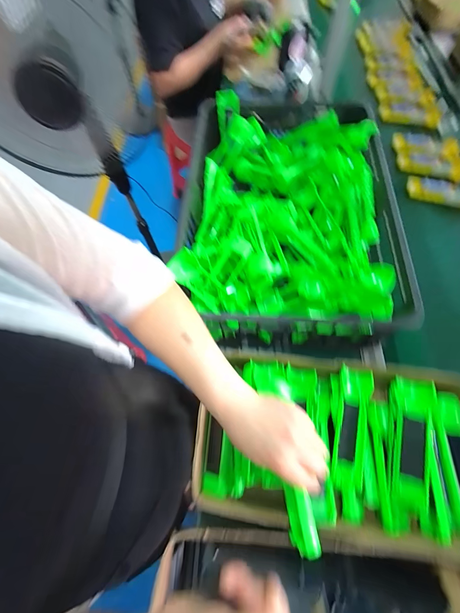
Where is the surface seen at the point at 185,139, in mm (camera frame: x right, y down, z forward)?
(-208, -783, 1265)

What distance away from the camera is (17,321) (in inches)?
6.23

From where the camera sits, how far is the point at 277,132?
0.74 metres

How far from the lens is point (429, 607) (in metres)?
0.35

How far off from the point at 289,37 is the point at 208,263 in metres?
0.84

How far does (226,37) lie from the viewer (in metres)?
0.90

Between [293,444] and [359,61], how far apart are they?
1212 mm

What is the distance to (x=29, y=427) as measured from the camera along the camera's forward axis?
0.18 m

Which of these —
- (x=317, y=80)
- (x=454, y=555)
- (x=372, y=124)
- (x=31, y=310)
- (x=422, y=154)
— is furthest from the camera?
(x=317, y=80)

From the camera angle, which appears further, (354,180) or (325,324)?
(354,180)

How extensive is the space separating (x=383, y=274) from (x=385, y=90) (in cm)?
78.2

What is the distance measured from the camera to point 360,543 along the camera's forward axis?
356 millimetres

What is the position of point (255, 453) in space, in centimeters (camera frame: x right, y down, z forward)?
(2.5, 14.6, 26.8)

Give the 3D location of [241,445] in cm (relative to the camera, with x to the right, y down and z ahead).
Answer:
(1.1, 14.2, 27.6)

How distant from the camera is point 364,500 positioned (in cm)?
38.1

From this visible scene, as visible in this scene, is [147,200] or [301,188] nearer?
[301,188]

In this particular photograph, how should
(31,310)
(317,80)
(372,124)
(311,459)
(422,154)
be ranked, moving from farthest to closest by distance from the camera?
(317,80), (422,154), (372,124), (311,459), (31,310)

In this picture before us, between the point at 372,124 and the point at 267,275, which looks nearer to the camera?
the point at 267,275

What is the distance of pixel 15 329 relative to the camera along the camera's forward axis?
0.16 metres

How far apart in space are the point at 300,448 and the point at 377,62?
3.762 ft

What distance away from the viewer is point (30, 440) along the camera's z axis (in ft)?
0.60

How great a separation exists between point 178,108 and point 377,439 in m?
1.31

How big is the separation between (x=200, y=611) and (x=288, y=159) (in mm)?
735
